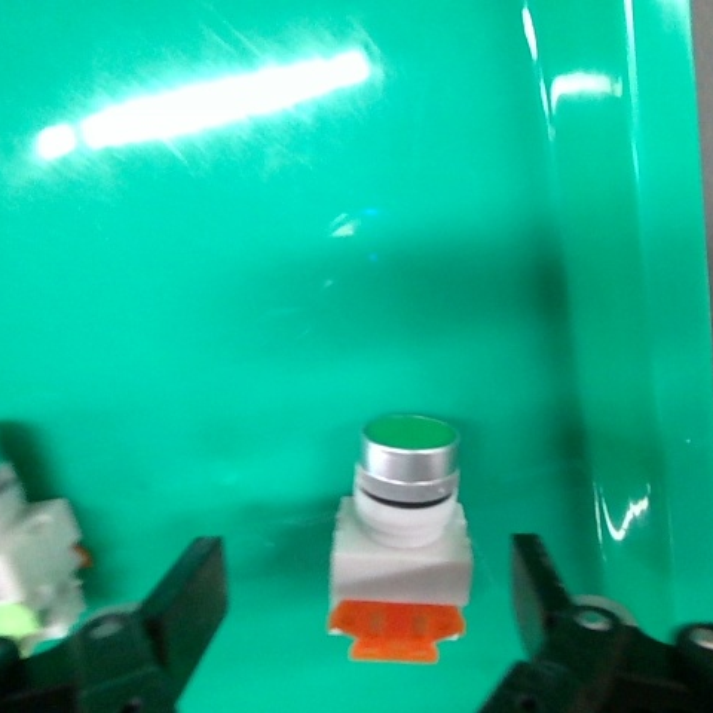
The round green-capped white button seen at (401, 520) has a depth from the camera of 5.9 inches.
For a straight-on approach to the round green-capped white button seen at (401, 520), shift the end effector 0.4 inches to the right and 0.9 inches up.
